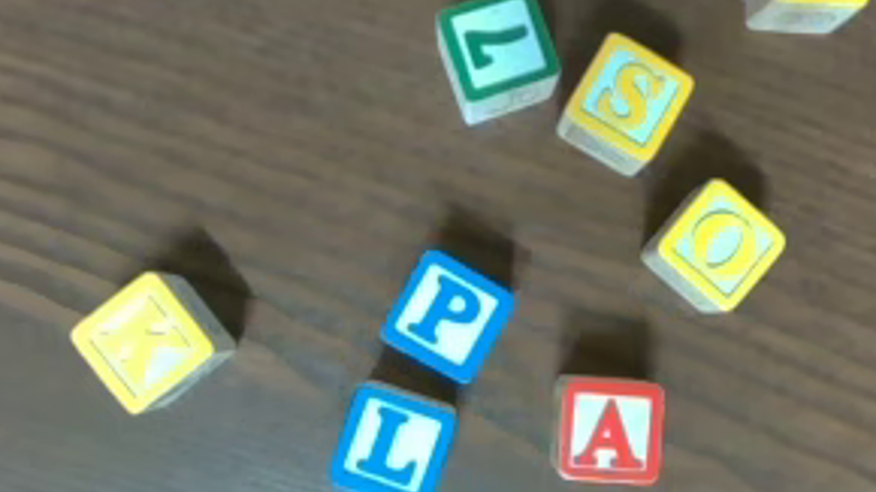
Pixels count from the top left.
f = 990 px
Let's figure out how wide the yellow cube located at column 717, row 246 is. I'd estimate 3.2cm.
